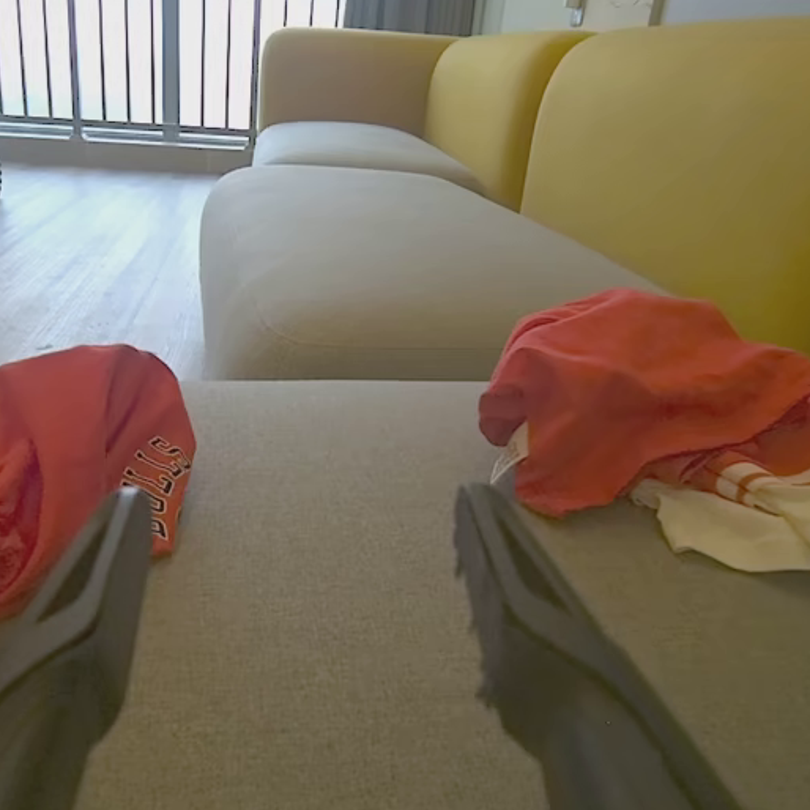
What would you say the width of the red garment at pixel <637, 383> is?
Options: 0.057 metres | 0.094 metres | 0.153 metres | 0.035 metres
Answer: 0.153 metres
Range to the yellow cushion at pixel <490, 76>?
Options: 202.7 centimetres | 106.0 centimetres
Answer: 202.7 centimetres
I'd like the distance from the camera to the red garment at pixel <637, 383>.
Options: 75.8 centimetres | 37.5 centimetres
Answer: 37.5 centimetres
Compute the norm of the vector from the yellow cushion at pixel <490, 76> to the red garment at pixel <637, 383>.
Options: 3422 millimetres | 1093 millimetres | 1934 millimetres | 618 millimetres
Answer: 1934 millimetres
